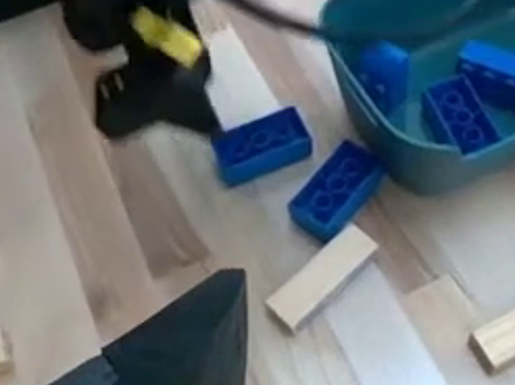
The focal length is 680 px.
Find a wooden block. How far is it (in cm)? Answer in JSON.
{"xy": [322, 275], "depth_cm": 41.9}
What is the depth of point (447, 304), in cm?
41.8
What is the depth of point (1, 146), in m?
0.51
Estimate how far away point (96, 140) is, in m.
0.50
